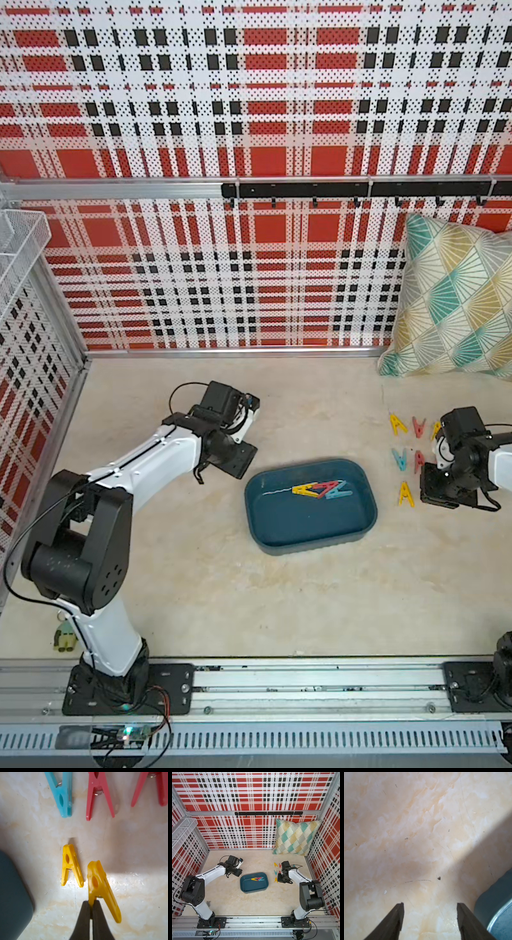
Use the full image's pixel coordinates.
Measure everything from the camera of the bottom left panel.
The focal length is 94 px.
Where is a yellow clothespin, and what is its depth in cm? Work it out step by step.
Pixel: (100, 886)
Edge pixels: (88, 898), (111, 889)
Span in pixels = sqrt((111 - 88)^2 + (898 - 889)^2) = 25 px
True span ≈ 2.2 cm
Distance = focal length * true span / span in pixels = 94 * 2.2 / 25 = 8.3 cm
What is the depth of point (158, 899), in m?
0.117
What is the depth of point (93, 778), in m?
0.088
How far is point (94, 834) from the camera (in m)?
0.114
